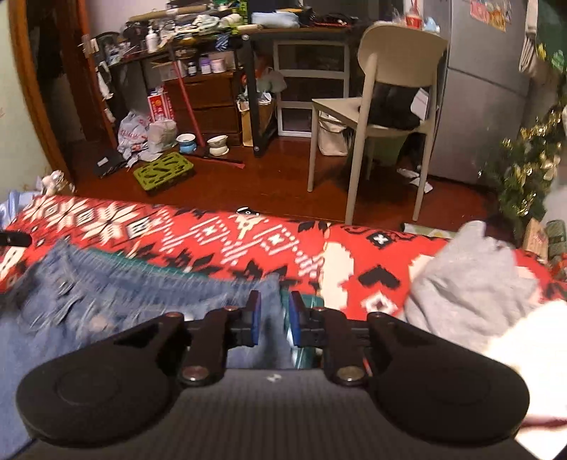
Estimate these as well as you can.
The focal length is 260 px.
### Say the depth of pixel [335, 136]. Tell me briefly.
Its depth is about 1.4 m.

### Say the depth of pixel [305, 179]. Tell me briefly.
Its depth is about 1.3 m.

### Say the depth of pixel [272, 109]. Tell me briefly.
Its depth is about 1.5 m.

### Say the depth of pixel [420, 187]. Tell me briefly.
Its depth is about 0.9 m.

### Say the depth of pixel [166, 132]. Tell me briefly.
Its depth is about 1.6 m.

